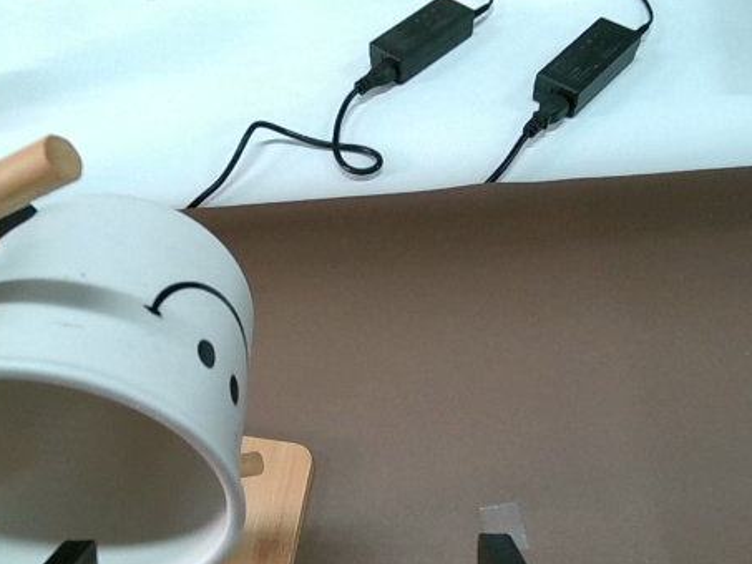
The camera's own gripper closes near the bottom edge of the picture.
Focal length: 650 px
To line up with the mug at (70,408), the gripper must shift left.
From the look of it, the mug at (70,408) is 202 millimetres from the camera.
